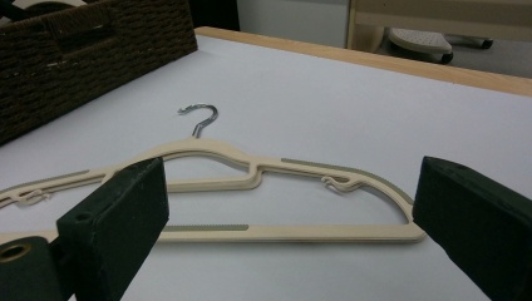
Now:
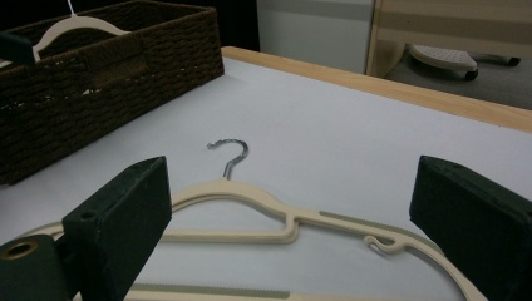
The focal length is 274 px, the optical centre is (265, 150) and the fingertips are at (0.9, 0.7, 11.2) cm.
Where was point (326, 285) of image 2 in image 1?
[284, 219]
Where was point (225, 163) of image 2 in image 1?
[194, 125]
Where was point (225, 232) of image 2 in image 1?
[191, 181]
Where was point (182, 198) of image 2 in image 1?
[152, 156]
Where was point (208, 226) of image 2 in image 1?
[176, 178]
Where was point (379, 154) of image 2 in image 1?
[343, 111]
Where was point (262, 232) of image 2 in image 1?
[226, 179]
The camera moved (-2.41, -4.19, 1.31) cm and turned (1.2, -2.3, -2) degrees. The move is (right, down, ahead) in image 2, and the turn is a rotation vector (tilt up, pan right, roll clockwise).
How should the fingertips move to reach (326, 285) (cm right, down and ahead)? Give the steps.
Same point in image 1: (284, 219)
Lens distortion: small
Without the rotation = (284, 219) rotated by (-1.2, 2.3, 2) degrees = (293, 226)
Parallax in y = 226 - 285 = -59 px
Pixels from centre = 226 - 150 = 76 px
Depth = (focal length · move down - pixels from centre · move ahead) / parallax = (274 · (-4.19) - 76 · 1.31) / (-59) = (-1148.06 - 99.56) / (-59) = -1247.62 / (-59) = 21.1 cm
Right of the camera ≈ 4.8 cm
Down from the camera ≈ 10.6 cm
From the fingertips = (right, down, depth) - fingertips = (4.8, 10.6, 21.1) - (0.9, 0.7, 11.2) = (3.9, 9.9, 9.9) cm
Between the fingers? no
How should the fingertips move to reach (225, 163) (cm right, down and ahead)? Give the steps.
Same point in image 1: (194, 125)
Lens distortion: small
Without the rotation = (194, 125) rotated by (-1.2, 2.3, 2) degrees = (207, 129)
Parallax in y = 129 - 163 = -34 px
Pixels from centre = 129 - 150 = -21 px
Depth = (focal length · move down - pixels from centre · move ahead) / parallax = (274 · (-4.19) - (-21) · 1.31) / (-34) = (-1148.06 - (-27.51)) / (-34) = -1120.55 / (-34) = 33.0 cm
Right of the camera = (x - centre x) · depth / focal length = (225 - 265) · 33.0 / 274 = -4.8 cm
Down from the camera = (y - centre y) · depth / focal length = (163 - 150) · 33.0 / 274 = 1.6 cm
From the fingertips = (right, down, depth) - fingertips = (-4.8, 1.6, 33.0) - (0.9, 0.7, 11.2) = (-5.7, 0.9, 21.8) cm
Between the fingers? no
